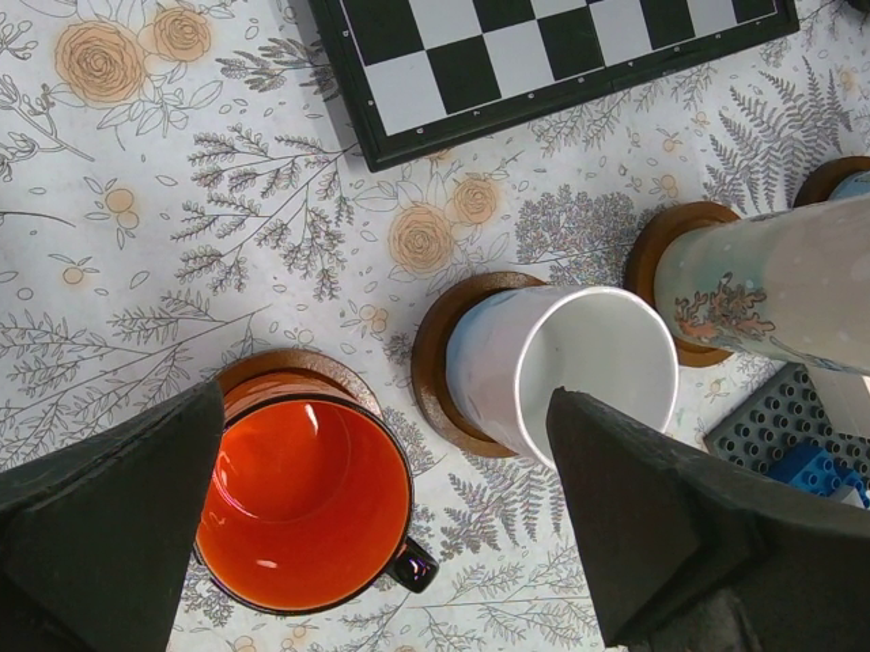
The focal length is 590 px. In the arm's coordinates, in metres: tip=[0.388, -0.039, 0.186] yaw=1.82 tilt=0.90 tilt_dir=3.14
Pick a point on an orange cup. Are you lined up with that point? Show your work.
Orange cup: pixel (302, 530)
Spot straight below the gripper: (296, 365)
Gap right in the image ≈ 0.001 m
Gap up in the image ≈ -0.082 m
Image right, in the arm's axes = (cos(yaw), sin(yaw)) = (cos(1.82), sin(1.82)) = (-0.247, 0.969)
Image up, in the arm's axes = (-sin(yaw), cos(yaw)) = (-0.969, -0.247)
Move = gap right × image right + gap up × image up = 0.001 × (-0.247, 0.969) + (-0.082) × (-0.969, -0.247) = (0.079, 0.021) m
Goal = tip + move = (0.388, -0.039) + (0.079, 0.021) = (0.467, -0.018) m
Distance to move = √(0.079² + 0.021²) = 0.082 m
Lined up (within 0.02 m)? 0.082 ≥ 0.02, so no
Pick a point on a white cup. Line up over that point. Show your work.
White cup: pixel (555, 342)
Spot straight below the gripper: (296, 365)
Gap right in the image ≈ 0.153 m
Gap up in the image ≈ 0.011 m
Image right, in the arm's axes = (cos(yaw), sin(yaw)) = (cos(1.82), sin(1.82)) = (-0.247, 0.969)
Image up, in the arm's axes = (-sin(yaw), cos(yaw)) = (-0.969, -0.247)
Move = gap right × image right + gap up × image up = 0.153 × (-0.247, 0.969) + 0.011 × (-0.969, -0.247) = (-0.048, 0.146) m
Goal = tip + move = (0.388, -0.039) + (-0.048, 0.146) = (0.340, 0.107) m
Distance to move = √((-0.048)² + 0.146²) = 0.154 m
Lined up to begin with (within 0.02 m)? 0.154 ≥ 0.02, so no
